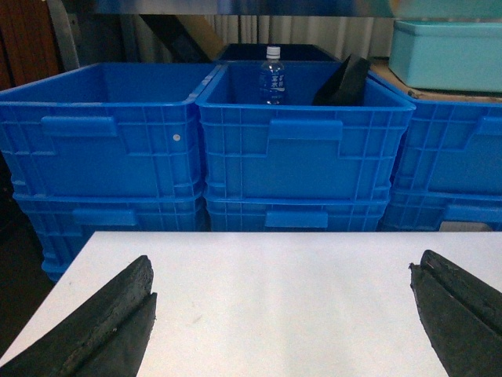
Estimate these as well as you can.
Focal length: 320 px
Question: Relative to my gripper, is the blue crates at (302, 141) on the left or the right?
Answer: Right

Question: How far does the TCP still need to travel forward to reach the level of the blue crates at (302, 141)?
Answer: Approximately 37.2 cm

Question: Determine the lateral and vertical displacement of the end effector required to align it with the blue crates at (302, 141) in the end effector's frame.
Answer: 5.9 cm to the right / 10.0 cm down

